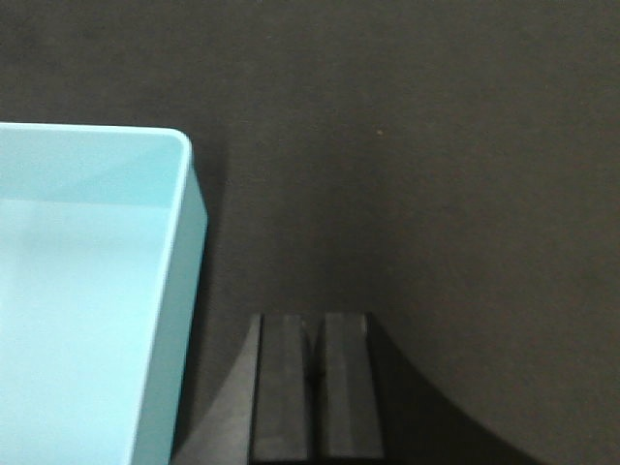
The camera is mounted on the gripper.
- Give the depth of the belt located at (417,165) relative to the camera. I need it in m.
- About 0.380m from the camera.
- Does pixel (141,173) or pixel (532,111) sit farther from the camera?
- Pixel (532,111) lies farther out.
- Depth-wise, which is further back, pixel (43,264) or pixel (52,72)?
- Pixel (52,72) sits farther back.
